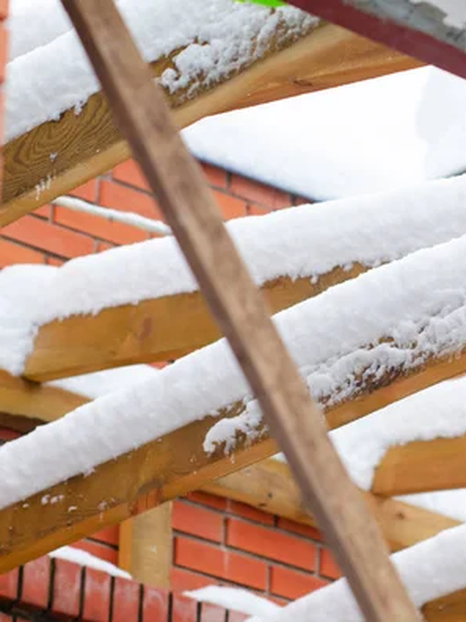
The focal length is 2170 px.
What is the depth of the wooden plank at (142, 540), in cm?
673.4
